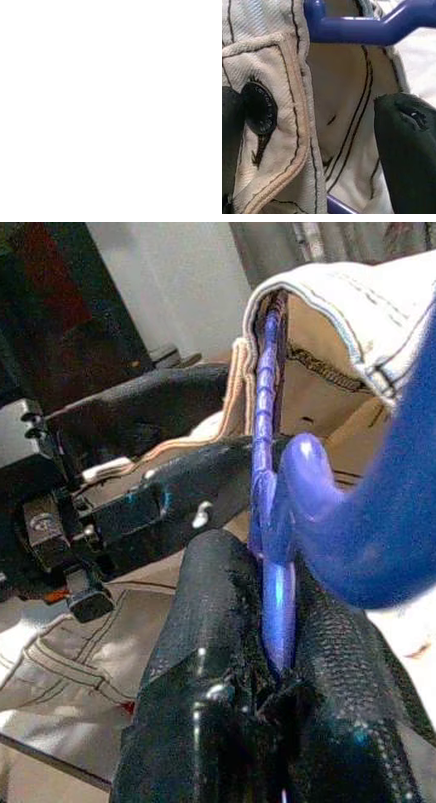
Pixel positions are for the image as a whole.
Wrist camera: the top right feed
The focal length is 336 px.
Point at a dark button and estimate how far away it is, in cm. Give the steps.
Location: (260, 107)
Endpoints: (256, 82), (264, 133)
Size in the image = √((264 − 256)² + (133 − 82)²) = 52 px
Real size ≈ 1.5 cm
Distance from the camera = focal length × real size / size in the image = 336 × 1.5 / 52 = 9.7 cm
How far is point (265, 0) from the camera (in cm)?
10.1
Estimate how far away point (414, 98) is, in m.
0.090
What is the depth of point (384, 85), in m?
0.118
